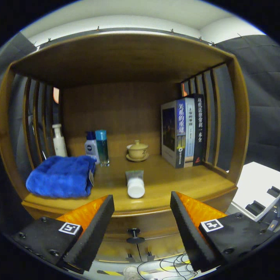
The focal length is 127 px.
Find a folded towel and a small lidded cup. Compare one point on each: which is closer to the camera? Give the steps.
Folded towel: at (60, 176), depth ≈ 24.4 cm
Small lidded cup: at (138, 149), depth ≈ 45.2 cm
Comparison: 24.4 < 45.2
Answer: folded towel
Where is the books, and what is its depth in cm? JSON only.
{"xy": [184, 132], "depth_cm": 37.2}
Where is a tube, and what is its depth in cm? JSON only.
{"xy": [135, 184], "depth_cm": 25.4}
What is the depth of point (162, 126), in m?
0.526
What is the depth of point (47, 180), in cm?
22.3
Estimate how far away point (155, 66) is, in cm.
32.7
